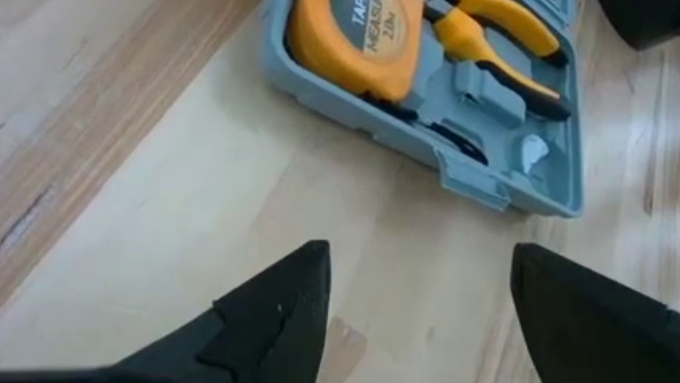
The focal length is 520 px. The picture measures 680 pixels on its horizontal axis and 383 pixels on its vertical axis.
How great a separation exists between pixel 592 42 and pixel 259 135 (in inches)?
12.58

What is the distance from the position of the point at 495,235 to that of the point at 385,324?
90 mm

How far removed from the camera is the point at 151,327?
0.537 ft

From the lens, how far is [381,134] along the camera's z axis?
0.713 ft

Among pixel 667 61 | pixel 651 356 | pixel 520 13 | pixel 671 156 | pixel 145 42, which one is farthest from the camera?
pixel 667 61

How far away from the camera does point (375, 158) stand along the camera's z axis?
23.2 cm

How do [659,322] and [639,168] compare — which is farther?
[639,168]

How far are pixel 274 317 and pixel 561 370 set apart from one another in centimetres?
4.9

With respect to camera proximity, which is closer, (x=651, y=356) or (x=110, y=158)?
(x=651, y=356)

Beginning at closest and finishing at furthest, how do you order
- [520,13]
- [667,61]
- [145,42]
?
[145,42] → [520,13] → [667,61]

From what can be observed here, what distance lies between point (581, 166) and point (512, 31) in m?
0.088

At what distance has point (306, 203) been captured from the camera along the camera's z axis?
8.08 inches

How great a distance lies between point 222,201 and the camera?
0.185 metres

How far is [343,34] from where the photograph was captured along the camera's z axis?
7.86 inches

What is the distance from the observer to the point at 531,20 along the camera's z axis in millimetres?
290

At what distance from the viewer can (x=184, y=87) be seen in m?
0.185

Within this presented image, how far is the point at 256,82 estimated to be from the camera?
203 millimetres

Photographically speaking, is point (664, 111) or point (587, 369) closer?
point (587, 369)

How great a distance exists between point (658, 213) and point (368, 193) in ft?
1.002

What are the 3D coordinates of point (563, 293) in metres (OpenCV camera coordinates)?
(0.036, 0.017, 0.082)

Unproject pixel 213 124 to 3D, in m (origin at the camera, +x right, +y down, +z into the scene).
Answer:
(-0.045, -0.024, 0.189)

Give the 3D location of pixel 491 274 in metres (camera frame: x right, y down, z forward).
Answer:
(0.078, 0.042, 0.263)

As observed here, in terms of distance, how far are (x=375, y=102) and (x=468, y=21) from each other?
85 millimetres
